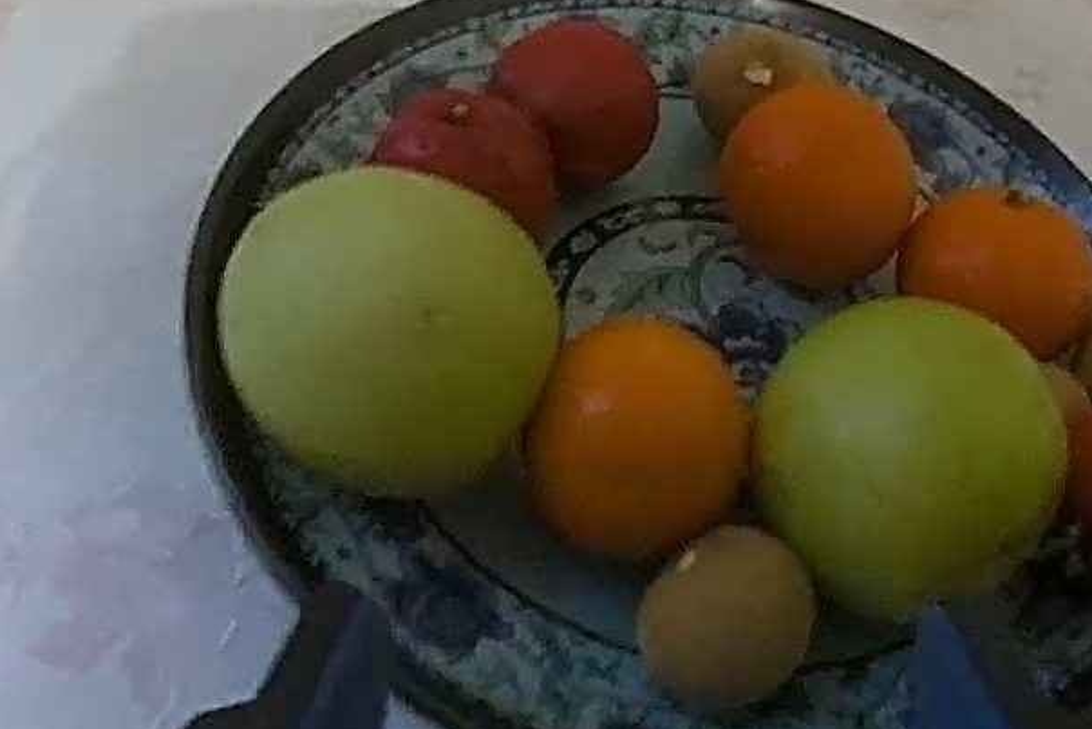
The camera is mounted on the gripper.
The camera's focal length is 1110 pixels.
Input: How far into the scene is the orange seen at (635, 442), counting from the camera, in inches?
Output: 5.5 inches or so.
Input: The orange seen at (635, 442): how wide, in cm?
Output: My estimate is 2.8 centimetres.
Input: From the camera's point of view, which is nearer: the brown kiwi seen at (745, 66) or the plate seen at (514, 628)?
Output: The plate is closer to the camera.
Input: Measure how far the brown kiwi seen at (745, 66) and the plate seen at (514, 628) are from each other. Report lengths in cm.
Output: I get 11.3 centimetres.
